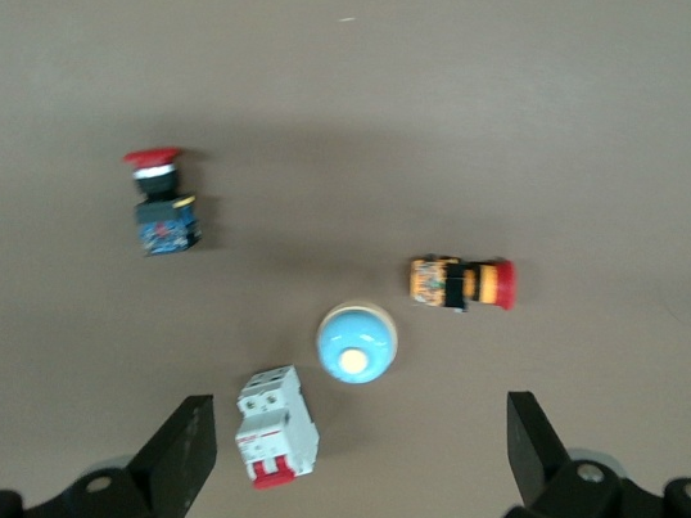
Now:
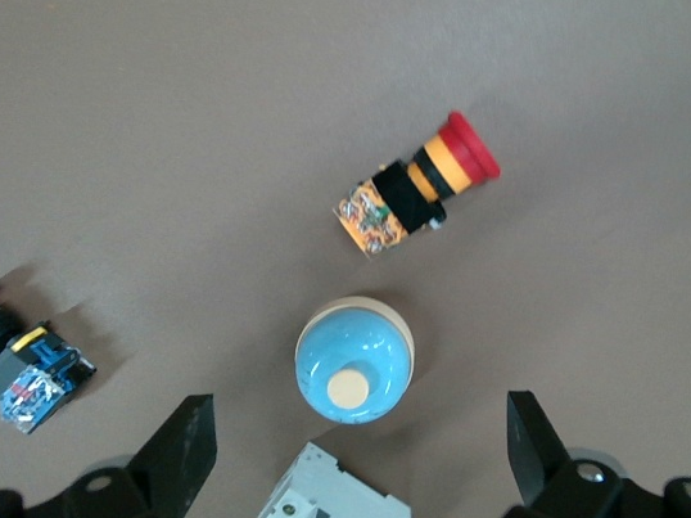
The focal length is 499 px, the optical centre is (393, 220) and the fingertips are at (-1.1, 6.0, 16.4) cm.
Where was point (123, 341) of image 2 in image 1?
[229, 235]
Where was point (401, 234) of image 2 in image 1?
[438, 303]
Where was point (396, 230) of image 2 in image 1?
[438, 299]
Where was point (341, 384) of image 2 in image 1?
[351, 356]
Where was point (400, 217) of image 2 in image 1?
[445, 295]
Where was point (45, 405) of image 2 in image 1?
[167, 247]
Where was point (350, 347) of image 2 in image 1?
[368, 339]
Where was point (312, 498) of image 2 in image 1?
[287, 401]
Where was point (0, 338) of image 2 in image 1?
[169, 191]
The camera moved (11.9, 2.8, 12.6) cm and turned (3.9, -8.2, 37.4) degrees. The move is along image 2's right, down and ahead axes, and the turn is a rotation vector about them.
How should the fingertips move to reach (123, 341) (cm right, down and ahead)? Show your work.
In image 1: (229, 235)
Lens distortion: small
With the camera's turn undone = (229, 235) rotated by (-3.9, 8.2, -37.4) degrees = (351, 338)
Shift in x = 351 - 123 = 228 px
Pixels from centre = 351 - 393 = -42 px
Depth = (focal length * move right - pixels from centre * move ahead) / shift = (499 * 11.9 - (-42) * 12.6) / 228 = (5938.1 - (-529.2)) / 228 = 6467.3 / 228 = 28.4 cm
Right of the camera = (x - centre x) * depth / focal length = (123 - 393) * 28.4 / 499 = -15.4 cm
Down from the camera = (y - centre y) * depth / focal length = (341 - 220) * 28.4 / 499 = 6.9 cm
From the fingertips = (right, down, depth) - fingertips = (-15.4, 6.9, 28.4) - (-1.1, 6.0, 16.4) = (-14.3, 0.9, 12.0) cm
Between the fingers? no
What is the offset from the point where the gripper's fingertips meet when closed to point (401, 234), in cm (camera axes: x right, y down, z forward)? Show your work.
In image 1: (438, 303)
Lens distortion: small
With the camera's turn undone = (438, 303) rotated by (-3.9, 8.2, -37.4) degrees = (562, 269)
Shift in x = 562 - 401 = 161 px
Pixels from centre = 562 - 393 = 169 px
Depth = (focal length * move right - pixels from centre * move ahead) / shift = (499 * 11.9 - 169 * 12.6) / 161 = (5938.1 - 2129.4) / 161 = 3808.7 / 161 = 23.7 cm
Right of the camera = (x - centre x) * depth / focal length = (401 - 393) * 23.7 / 499 = 0.4 cm
Down from the camera = (y - centre y) * depth / focal length = (234 - 220) * 23.7 / 499 = 0.7 cm
From the fingertips = (right, down, depth) - fingertips = (0.4, 0.7, 23.7) - (-1.1, 6.0, 16.4) = (1.5, -5.3, 7.3) cm
Between the fingers? no
